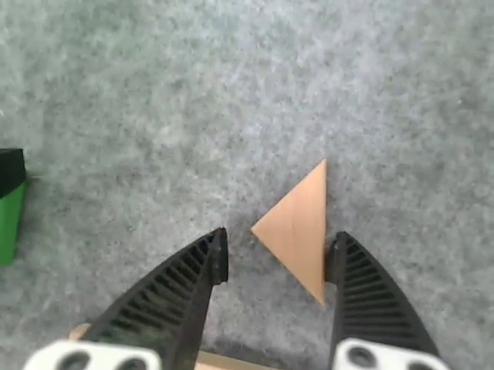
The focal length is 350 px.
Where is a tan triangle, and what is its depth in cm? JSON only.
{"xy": [290, 230], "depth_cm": 12.2}
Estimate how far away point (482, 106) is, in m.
0.12
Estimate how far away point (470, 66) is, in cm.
12.6
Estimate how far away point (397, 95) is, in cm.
12.7
